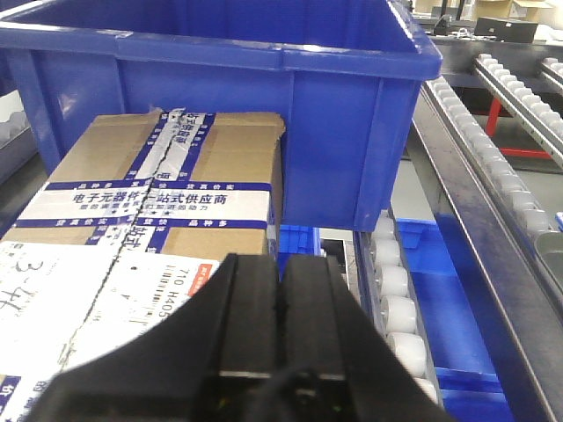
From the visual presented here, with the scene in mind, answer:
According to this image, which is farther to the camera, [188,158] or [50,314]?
[188,158]

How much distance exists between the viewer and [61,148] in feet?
1.276

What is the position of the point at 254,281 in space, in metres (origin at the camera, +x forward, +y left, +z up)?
(0.104, 0.004, -0.022)

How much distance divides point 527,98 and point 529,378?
646 millimetres

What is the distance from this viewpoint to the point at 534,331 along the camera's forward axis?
0.994 feet

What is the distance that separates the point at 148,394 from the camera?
0.059 m

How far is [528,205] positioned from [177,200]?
34.9 cm

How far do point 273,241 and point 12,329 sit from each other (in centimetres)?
17.9

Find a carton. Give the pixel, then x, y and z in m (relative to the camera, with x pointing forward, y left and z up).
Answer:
(97,154), at (0.305, 0.122, 0.026)

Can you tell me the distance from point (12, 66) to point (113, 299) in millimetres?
229

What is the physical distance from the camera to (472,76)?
105.8 centimetres

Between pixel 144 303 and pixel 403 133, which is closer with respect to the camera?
pixel 144 303

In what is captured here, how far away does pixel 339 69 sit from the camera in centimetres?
29.9

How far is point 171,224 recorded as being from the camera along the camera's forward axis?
260 mm

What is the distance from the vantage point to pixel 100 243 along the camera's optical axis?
24.8 centimetres

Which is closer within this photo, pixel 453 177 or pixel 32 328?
pixel 32 328

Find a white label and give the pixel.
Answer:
(163,294)

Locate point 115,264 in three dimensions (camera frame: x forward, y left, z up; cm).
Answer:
(24.0, 8.6, -4.0)

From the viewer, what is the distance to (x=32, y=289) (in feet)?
0.747
